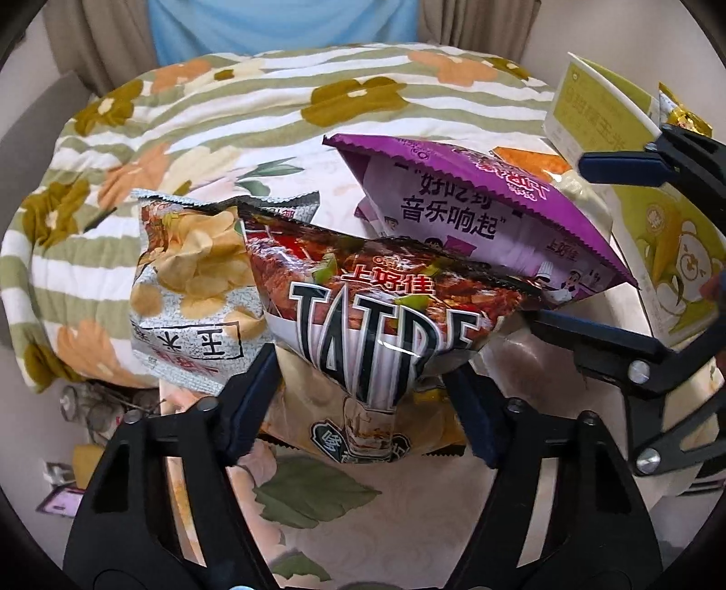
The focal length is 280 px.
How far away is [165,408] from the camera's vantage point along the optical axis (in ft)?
0.429

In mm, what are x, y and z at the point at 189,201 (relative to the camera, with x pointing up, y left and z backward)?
(40, 91, -122)

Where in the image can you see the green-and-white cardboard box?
[604, 122]

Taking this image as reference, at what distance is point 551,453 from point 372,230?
170mm

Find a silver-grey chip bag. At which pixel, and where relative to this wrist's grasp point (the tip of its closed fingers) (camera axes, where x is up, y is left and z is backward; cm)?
[191, 290], offset (2.9, 8.3, 1.3)

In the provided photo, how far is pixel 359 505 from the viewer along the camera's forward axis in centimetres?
11.8

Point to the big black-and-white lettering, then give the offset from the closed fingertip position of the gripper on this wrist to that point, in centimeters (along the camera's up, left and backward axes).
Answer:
(377, 313), offset (2.4, -0.4, 4.6)

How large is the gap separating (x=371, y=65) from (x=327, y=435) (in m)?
0.903

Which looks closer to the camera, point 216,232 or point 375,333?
point 375,333

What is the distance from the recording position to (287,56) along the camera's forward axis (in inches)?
28.03

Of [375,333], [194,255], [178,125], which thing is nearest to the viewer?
[375,333]

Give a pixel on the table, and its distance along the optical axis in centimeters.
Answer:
[318, 495], 12.0 centimeters

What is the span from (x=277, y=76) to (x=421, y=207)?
84.3cm

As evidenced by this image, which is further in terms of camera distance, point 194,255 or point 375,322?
point 194,255

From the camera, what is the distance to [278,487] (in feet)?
0.398

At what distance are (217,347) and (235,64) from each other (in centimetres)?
103.8

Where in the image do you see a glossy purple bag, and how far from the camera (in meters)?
(477, 213), 0.088 meters

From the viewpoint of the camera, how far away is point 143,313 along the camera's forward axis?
4.22 inches

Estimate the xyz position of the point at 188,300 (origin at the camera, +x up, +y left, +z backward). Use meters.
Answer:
(-0.011, 0.086, -0.118)

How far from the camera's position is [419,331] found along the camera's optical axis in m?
0.082

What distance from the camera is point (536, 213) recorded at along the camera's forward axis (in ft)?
0.260

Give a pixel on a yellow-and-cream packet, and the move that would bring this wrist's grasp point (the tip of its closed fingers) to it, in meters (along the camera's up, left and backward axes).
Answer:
(306, 402), offset (-0.012, 0.021, 0.035)

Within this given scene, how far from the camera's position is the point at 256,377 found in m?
0.086
